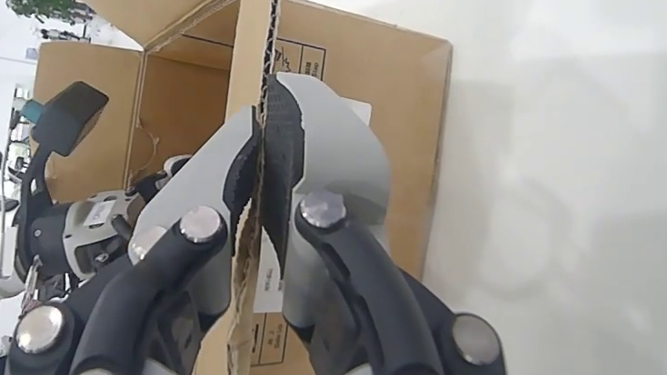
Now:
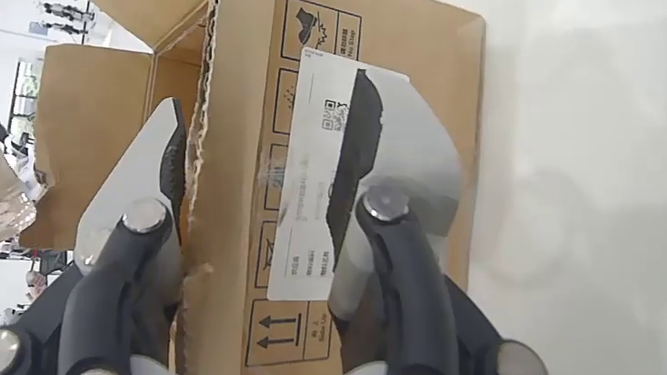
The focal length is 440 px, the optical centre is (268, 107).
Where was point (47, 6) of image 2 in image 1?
[44, 32]
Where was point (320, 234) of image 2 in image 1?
hidden
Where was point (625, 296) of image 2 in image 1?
[617, 304]
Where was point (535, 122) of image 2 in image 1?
[517, 126]
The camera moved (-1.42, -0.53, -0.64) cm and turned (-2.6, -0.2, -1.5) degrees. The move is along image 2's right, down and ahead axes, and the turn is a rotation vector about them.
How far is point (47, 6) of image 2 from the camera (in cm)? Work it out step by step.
Same point in image 1: (44, 32)
Lens distortion: small
Corrected for the turn = (44, 32) rotated by (2.6, 0.2, 1.5) degrees = (46, 6)
Parallax in x = 46 - 47 = -1 px, too small to triangulate
Depth ≈ 765.0 cm
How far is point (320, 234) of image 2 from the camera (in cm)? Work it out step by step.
Same point in image 1: hidden, so can't triangulate
Depth ≈ 20.3 cm
